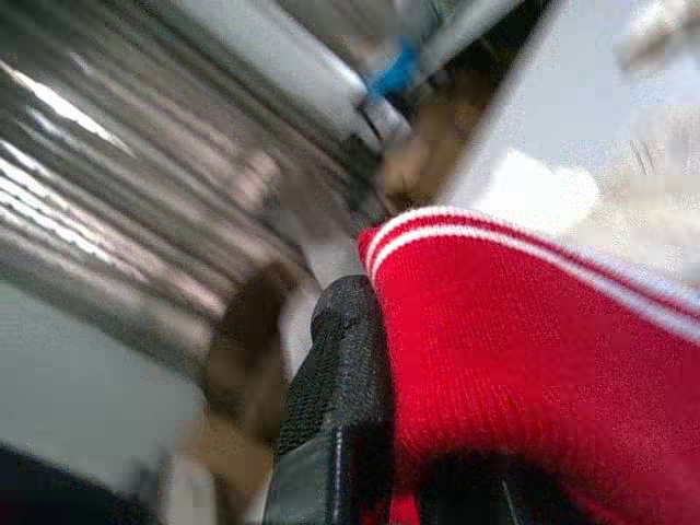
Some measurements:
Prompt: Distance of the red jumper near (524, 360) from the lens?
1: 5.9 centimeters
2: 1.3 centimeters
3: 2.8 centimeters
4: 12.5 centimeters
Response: 1

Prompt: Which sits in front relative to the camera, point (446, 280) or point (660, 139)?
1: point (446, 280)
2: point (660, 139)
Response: 1

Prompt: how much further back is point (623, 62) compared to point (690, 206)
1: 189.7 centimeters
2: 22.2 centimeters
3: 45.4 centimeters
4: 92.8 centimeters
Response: 2

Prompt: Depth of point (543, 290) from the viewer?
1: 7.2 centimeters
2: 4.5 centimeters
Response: 1

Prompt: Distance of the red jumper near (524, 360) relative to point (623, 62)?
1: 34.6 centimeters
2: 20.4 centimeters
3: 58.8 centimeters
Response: 3

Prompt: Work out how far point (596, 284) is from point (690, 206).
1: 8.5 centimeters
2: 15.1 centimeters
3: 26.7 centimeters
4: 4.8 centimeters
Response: 3

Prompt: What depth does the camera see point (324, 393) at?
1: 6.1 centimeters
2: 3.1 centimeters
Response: 1

